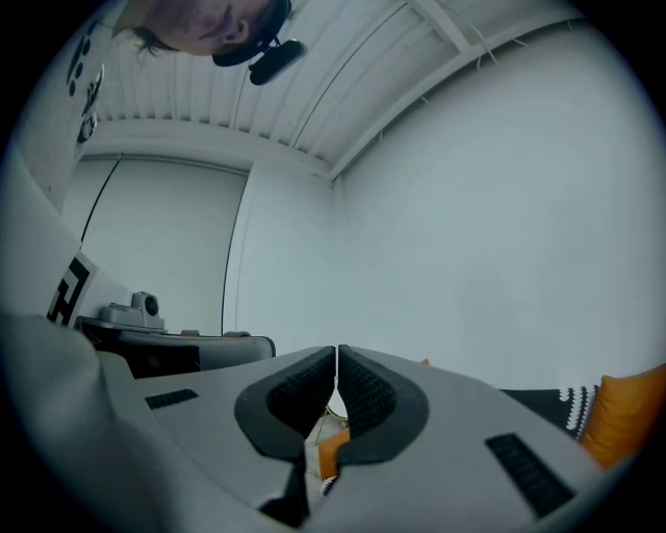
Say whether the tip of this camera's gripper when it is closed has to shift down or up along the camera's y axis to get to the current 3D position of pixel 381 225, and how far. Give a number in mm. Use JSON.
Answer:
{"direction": "up", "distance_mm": 403}

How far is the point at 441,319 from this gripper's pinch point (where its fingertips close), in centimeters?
94.4

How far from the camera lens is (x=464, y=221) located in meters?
0.748

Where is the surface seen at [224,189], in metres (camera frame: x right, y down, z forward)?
(-1.200, -0.814, 1.368)

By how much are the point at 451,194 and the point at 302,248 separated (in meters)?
1.345

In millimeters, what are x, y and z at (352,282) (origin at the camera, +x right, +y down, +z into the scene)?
(143, 153, 1475)

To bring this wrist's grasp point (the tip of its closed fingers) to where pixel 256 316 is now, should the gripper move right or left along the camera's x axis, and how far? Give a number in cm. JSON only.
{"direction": "left", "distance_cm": 67.1}

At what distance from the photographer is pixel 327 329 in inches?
59.69

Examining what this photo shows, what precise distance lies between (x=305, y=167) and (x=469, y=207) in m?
1.789

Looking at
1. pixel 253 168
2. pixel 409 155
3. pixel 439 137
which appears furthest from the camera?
pixel 253 168

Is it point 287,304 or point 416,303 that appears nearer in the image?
point 416,303

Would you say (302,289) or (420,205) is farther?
(302,289)

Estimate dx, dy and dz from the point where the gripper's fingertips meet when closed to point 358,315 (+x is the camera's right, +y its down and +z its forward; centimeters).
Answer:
(19.5, 38.2, 123.4)

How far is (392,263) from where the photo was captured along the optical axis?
114.2 cm

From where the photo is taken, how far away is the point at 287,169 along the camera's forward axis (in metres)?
1.674

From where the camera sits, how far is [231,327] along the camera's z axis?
1075 mm

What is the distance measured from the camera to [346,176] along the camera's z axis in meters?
1.870

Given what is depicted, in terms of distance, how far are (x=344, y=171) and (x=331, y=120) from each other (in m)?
0.666

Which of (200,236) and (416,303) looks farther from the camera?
(200,236)

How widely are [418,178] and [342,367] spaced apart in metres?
1.335

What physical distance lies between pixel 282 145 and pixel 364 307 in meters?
2.095

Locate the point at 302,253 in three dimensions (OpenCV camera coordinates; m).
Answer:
(-0.352, -0.131, 1.564)

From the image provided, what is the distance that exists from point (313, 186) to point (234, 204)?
0.951m

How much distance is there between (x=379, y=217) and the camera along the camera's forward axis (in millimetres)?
1322

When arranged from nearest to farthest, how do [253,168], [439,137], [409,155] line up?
[439,137] → [409,155] → [253,168]

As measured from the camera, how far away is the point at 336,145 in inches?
67.03

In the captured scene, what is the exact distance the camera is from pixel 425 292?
2.966 feet
